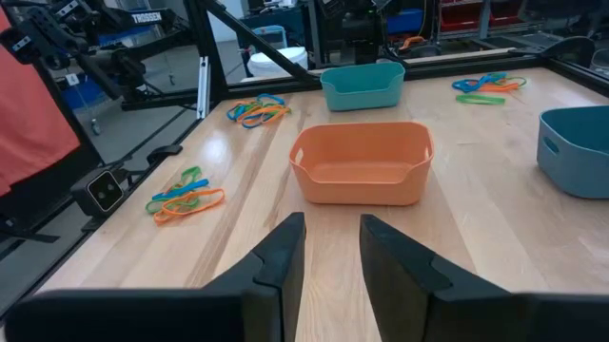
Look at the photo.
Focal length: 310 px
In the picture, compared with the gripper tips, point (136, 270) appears lower.
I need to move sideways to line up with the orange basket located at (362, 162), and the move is 6.3cm right.
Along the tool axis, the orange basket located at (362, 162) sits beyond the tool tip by 29.3cm.
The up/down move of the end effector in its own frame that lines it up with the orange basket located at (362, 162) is 7.6cm down.
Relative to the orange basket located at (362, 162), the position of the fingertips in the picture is lower.
